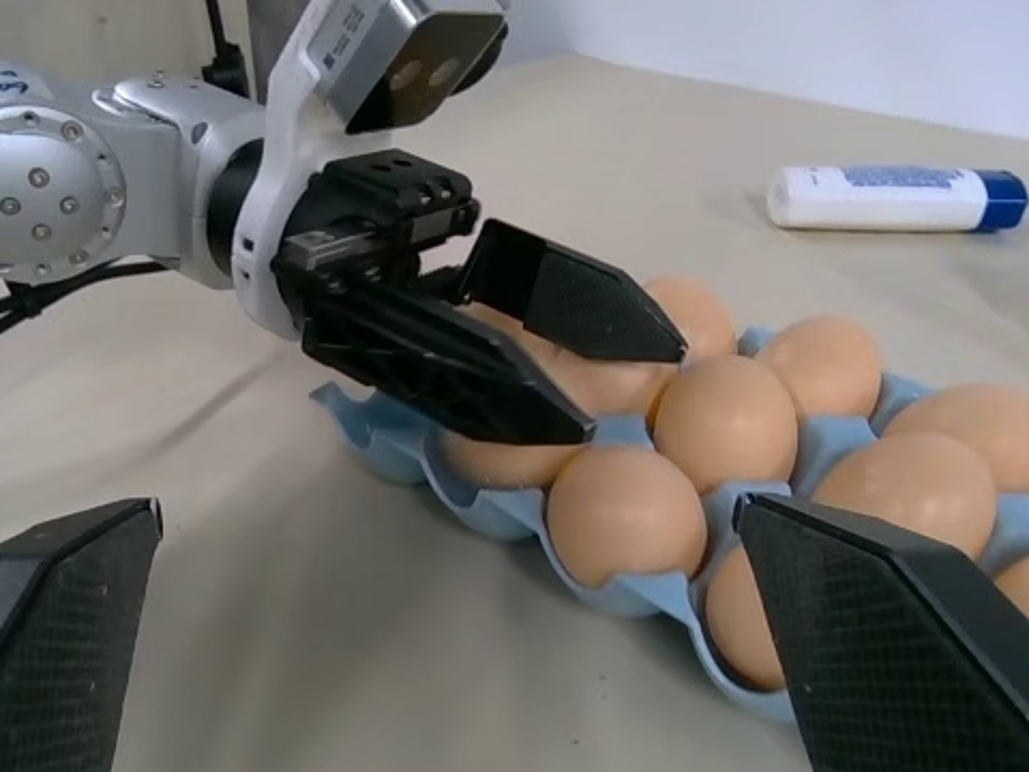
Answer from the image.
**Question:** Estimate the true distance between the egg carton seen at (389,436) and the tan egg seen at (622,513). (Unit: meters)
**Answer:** Looks like 0.084 metres.

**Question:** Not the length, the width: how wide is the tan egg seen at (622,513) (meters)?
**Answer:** Around 0.041 metres across.

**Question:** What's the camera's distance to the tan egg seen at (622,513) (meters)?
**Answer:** Somewhere near 0.220 metres.

